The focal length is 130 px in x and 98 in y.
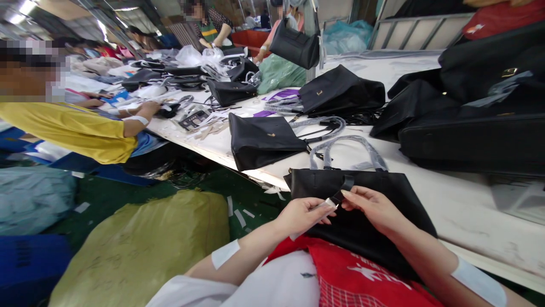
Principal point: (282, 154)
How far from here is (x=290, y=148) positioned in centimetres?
46.9

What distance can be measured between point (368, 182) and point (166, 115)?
3.822 feet

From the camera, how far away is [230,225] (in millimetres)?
1018

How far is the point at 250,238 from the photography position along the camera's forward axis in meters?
0.269

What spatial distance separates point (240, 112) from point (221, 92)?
18.9 centimetres

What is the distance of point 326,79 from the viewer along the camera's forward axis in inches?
26.27

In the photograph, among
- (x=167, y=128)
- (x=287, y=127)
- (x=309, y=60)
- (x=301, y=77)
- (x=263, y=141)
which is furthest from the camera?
(x=301, y=77)

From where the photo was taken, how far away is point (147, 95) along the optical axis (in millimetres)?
1144

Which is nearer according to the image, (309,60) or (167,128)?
(309,60)

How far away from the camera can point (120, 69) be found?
1867 mm

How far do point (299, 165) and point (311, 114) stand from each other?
37.0 cm

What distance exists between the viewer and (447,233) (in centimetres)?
30.3

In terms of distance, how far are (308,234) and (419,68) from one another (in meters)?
1.325

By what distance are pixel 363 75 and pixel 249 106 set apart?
84.3 cm

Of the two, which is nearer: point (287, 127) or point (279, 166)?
point (279, 166)

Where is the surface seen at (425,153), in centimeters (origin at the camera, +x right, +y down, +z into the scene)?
(40.5, -0.2, 37.7)

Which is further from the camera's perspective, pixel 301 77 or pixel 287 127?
pixel 301 77

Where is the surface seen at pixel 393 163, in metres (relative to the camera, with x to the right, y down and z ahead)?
(0.348, 0.043, 0.416)

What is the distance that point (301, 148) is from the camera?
488mm

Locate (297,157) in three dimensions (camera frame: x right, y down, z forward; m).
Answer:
(0.056, 0.021, 0.504)

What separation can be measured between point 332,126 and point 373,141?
18.4cm

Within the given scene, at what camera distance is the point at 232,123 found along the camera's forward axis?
1.607 feet

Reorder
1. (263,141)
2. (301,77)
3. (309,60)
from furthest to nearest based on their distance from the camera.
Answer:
(301,77) → (309,60) → (263,141)
